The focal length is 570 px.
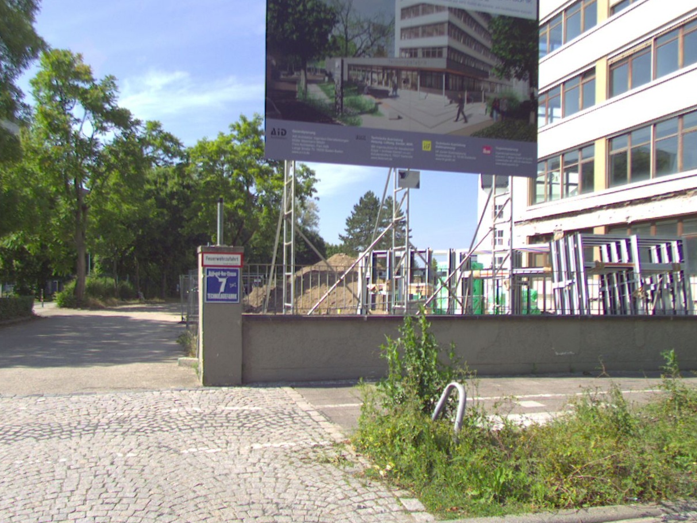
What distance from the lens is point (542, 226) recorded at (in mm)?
33298

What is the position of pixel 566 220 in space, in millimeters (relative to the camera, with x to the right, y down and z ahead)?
(11348, -2057, 31418)

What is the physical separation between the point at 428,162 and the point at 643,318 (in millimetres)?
4668

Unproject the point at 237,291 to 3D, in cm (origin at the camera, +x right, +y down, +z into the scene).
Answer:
(-160, 41, 810)

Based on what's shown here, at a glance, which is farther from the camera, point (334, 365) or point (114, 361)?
point (114, 361)

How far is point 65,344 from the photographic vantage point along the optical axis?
1368 cm

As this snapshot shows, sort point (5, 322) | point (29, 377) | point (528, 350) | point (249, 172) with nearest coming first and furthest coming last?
1. point (29, 377)
2. point (528, 350)
3. point (5, 322)
4. point (249, 172)

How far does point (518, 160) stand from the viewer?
10.5 m

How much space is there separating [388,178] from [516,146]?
233 cm

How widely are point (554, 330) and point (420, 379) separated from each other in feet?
8.91

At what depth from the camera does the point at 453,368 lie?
18.3 feet

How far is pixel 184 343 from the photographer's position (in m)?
14.1

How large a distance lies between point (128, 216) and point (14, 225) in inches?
757

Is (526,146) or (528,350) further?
(526,146)

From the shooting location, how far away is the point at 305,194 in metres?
34.6

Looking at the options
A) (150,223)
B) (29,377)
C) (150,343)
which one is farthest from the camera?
(150,223)

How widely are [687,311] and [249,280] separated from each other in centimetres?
950

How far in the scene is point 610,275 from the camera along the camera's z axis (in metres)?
12.6

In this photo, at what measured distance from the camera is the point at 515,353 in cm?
974

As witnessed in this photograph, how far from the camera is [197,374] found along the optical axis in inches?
344

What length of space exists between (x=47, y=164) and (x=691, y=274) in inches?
1124

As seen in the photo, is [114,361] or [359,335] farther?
[114,361]

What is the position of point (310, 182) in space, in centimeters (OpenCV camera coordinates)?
(-244, -470, 3544)
